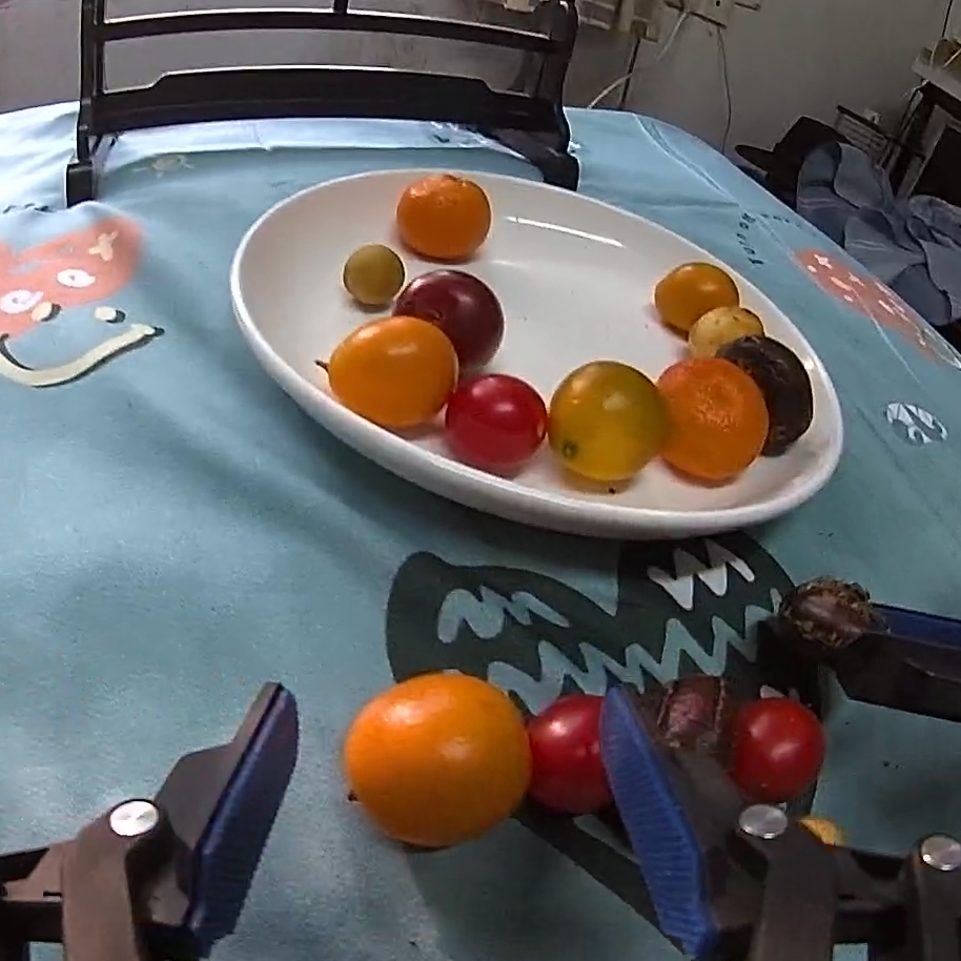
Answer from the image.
> In a mirror-image copy of this picture, where would the dark chestnut at [694, 708] be relative to the orange fruit at [436, 759]: left or right?
left
> Would the right arm have the shorter reach to the dark chestnut at [694, 708], if arms stood at the photo's left and right edges?
yes
